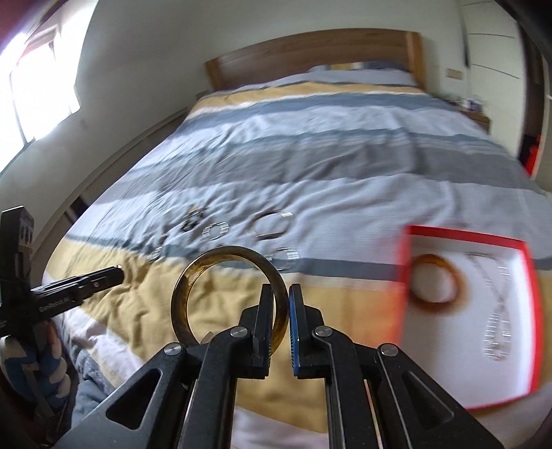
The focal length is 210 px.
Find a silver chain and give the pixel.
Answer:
[497, 311]

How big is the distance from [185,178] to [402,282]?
1.881 feet

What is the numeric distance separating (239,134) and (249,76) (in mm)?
1252

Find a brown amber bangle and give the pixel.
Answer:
(227, 296)

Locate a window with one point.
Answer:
(41,86)

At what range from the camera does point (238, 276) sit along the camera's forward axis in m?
0.281

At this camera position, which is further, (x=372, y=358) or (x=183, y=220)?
(x=183, y=220)

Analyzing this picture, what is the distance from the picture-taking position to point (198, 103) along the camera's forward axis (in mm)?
1371

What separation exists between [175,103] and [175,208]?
1974mm

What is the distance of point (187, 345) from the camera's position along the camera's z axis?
4.25 inches

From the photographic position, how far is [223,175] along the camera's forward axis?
49.1 cm

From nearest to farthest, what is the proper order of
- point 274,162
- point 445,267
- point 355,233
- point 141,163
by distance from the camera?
point 445,267, point 355,233, point 274,162, point 141,163

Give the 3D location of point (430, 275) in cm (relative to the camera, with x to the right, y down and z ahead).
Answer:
(18.4, 4.9, 21.2)

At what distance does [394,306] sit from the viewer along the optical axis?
20.3 cm

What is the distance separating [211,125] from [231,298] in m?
1.049

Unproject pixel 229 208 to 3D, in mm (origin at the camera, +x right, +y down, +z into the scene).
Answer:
(-96, -52, 394)

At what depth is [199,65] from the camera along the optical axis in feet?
4.741

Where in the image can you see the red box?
(465, 235)

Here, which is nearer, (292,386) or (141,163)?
(292,386)

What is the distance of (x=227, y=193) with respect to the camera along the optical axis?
0.425 metres

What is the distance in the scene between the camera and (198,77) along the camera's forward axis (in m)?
1.558
